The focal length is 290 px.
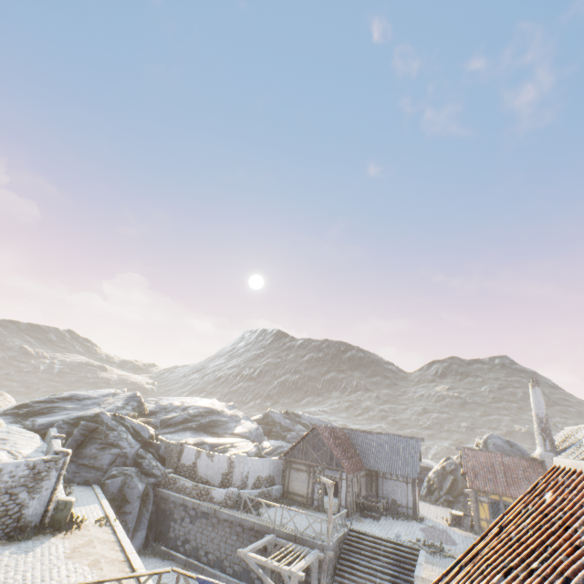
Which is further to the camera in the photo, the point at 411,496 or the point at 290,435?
the point at 290,435

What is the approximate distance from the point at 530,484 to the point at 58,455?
31710 millimetres

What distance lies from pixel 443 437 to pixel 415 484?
58.0 meters

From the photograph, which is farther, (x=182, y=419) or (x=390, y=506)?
(x=182, y=419)

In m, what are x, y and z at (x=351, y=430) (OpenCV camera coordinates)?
(6.15, 14.22, 30.03)

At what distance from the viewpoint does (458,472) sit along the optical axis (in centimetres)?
3150

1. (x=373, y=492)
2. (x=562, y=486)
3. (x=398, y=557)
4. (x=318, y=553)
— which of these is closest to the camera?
(x=562, y=486)

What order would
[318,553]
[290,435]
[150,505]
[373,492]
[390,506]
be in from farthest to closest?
[290,435]
[373,492]
[390,506]
[150,505]
[318,553]

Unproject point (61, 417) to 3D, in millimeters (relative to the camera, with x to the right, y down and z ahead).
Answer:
(-20553, 11192, 26047)

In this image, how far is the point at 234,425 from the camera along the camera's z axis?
36781 millimetres

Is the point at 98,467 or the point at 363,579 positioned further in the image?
the point at 98,467

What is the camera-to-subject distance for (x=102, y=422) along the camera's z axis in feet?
78.1

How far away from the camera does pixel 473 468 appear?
24438mm

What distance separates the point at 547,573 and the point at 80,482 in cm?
2668

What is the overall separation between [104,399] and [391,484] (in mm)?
29581

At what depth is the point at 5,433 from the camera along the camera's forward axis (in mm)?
20328

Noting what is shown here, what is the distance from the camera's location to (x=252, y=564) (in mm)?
14375

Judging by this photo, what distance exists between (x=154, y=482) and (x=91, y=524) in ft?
27.1

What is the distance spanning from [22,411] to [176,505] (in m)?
19.4

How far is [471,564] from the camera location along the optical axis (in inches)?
220

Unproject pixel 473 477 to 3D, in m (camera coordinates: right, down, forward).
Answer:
(14.75, 15.12, 23.78)

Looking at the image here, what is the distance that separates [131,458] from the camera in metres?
22.6

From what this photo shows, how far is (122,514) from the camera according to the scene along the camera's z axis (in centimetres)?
2000
